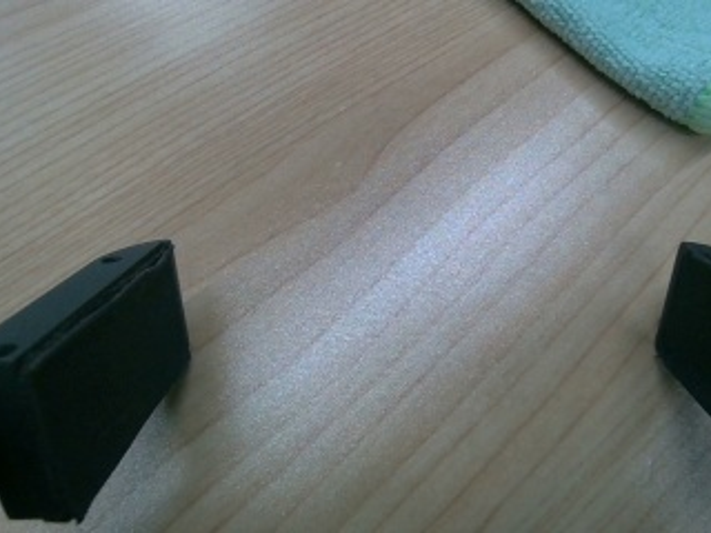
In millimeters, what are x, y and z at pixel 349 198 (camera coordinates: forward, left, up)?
(109, 1, 15)

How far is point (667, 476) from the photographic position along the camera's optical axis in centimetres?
8.3

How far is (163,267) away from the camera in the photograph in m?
0.079

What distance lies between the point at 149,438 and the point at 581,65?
0.430 ft

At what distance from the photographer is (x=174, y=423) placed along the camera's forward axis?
92 mm

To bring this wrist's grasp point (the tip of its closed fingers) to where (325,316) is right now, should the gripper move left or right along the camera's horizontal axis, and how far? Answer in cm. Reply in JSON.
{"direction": "left", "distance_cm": 2.4}

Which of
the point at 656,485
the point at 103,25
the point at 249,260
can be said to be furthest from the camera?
the point at 103,25

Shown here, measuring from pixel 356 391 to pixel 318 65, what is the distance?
83 mm

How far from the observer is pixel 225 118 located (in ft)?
0.392

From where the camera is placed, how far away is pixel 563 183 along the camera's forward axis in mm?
107

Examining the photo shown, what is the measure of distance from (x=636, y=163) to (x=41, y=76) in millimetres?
149

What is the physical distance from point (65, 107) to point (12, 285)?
0.047 metres

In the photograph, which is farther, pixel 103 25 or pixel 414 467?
pixel 103 25

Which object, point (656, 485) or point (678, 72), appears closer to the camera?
point (656, 485)

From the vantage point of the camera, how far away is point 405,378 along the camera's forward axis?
9.3 centimetres

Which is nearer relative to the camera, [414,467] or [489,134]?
[414,467]

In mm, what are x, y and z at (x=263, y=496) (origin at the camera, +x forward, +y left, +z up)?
(86, 16, -41)

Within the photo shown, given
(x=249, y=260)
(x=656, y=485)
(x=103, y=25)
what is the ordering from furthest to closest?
1. (x=103, y=25)
2. (x=249, y=260)
3. (x=656, y=485)

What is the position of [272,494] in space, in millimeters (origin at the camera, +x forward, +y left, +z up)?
(86, 15, -40)

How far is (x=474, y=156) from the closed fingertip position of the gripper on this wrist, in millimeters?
30

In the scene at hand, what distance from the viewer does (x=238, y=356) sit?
0.096 m

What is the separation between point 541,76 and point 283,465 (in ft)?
0.357

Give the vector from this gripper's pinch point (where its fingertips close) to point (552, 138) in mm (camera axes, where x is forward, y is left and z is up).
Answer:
(2, -29, 33)

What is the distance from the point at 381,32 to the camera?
128mm

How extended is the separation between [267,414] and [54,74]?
10.4cm

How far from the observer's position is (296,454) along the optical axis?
89 millimetres

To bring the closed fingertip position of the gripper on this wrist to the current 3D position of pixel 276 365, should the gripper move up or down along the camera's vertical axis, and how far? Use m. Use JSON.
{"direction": "down", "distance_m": 0.017}
